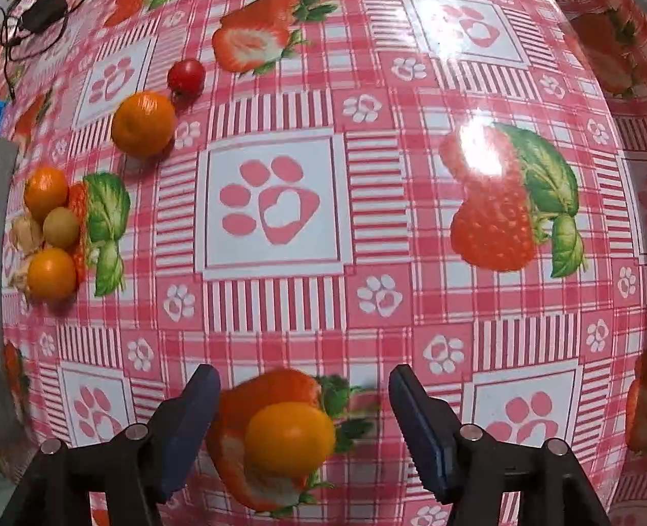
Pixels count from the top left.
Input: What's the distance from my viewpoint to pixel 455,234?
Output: Roughly 13.7 centimeters.
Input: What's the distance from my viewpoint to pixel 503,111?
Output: Roughly 13.9 centimeters.
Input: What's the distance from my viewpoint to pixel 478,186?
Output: Roughly 13.8 centimeters.
